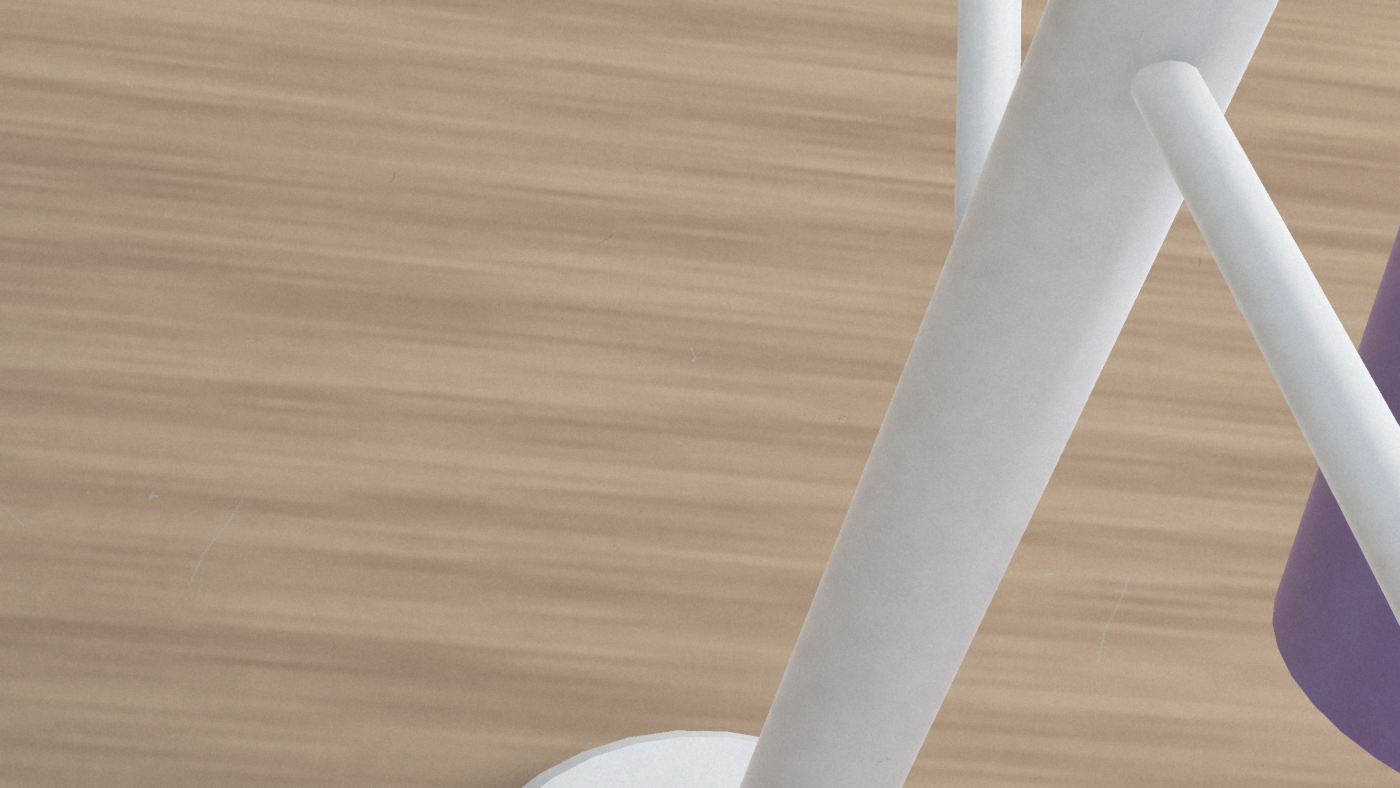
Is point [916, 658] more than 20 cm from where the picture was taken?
Yes
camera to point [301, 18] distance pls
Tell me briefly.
Maybe 63.5 cm.
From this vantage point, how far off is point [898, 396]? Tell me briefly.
37.1 cm, roughly.
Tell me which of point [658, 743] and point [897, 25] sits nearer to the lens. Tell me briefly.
Point [658, 743] is closer.
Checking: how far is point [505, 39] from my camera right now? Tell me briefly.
Somewhere near 64.2 cm.
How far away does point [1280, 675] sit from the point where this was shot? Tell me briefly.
Roughly 58.0 cm from the viewpoint.
